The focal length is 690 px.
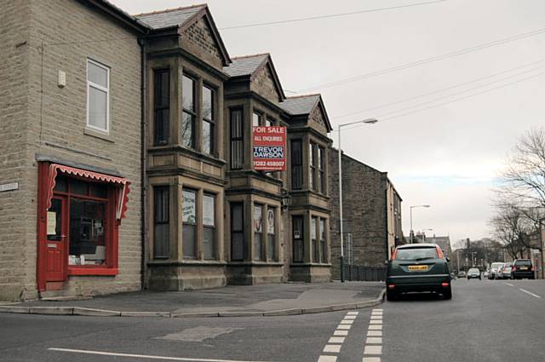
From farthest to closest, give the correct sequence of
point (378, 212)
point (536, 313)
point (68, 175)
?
1. point (378, 212)
2. point (68, 175)
3. point (536, 313)

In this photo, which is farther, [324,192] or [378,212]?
[378,212]

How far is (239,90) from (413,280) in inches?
443

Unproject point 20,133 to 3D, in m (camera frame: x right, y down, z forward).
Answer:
(-6.04, -1.14, 16.52)

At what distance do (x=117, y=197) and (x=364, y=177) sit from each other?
35.8 m

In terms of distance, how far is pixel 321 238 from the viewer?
34.3 m

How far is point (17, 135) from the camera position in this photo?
16531mm

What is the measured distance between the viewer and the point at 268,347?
32.4 ft

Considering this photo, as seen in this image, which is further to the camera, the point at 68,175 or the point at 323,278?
the point at 323,278

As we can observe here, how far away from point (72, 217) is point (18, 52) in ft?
14.5

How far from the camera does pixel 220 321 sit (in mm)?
13203

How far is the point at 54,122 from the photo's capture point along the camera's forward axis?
56.9ft

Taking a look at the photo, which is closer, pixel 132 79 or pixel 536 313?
pixel 536 313

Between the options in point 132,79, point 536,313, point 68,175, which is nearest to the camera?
point 536,313

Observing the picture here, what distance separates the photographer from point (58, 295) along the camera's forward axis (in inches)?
668

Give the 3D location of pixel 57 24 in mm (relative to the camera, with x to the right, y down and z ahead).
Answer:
(-5547, -4042, 17812)

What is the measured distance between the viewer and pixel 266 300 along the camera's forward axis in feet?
58.2

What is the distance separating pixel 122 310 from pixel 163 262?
6.47m

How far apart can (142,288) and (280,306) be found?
20.8 ft

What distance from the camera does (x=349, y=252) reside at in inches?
2104

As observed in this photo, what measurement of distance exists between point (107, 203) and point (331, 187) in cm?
3501

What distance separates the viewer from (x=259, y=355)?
920cm

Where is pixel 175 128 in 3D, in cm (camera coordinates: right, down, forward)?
(-296, -162, 2116)
